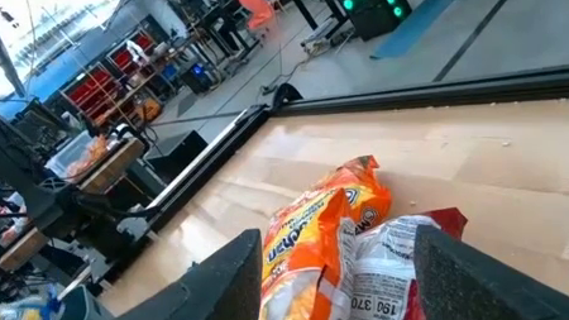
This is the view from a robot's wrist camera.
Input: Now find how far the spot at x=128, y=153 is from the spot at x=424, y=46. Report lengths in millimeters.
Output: 2035 mm.
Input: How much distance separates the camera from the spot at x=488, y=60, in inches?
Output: 84.2 in.
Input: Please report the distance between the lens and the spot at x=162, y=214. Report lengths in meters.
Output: 0.744 m.
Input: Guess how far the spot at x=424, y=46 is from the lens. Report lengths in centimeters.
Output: 283.6 cm.
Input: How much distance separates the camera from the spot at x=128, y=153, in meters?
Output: 2.145 m.
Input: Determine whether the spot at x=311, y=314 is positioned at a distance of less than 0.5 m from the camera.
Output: Yes.
